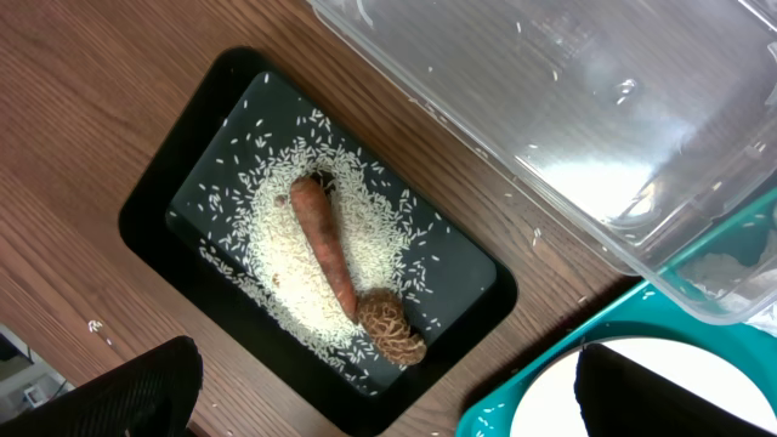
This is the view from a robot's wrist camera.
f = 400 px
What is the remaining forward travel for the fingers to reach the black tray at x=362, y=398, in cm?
17 cm

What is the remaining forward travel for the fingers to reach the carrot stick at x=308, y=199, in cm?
20 cm

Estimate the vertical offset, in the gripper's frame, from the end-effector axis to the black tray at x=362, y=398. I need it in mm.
Down 222 mm

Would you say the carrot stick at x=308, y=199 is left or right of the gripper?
Left

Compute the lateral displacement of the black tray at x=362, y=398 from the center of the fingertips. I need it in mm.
Left 24 mm

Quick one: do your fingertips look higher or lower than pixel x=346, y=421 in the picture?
Higher

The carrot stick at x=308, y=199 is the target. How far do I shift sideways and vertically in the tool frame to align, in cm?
Left 6 cm, down 4 cm

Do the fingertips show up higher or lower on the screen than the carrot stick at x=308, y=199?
Lower

